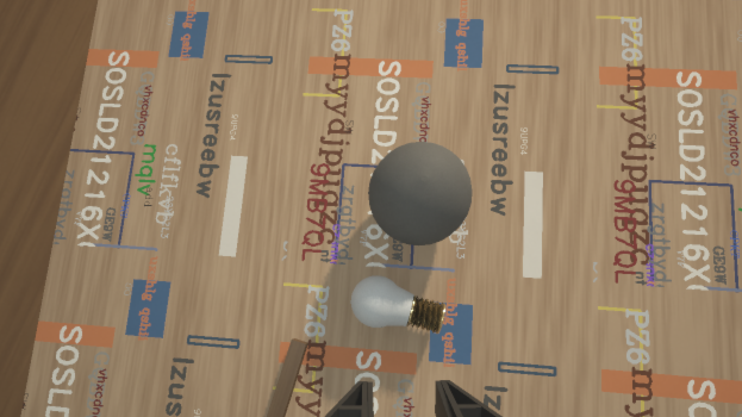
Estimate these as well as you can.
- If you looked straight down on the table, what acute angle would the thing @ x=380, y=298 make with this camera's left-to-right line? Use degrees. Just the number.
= 15
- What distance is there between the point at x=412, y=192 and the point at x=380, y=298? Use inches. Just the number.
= 2
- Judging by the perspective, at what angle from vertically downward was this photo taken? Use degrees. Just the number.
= 14
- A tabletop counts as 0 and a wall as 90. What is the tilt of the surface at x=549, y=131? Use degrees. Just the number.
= 0
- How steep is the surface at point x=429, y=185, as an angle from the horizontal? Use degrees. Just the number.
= 9
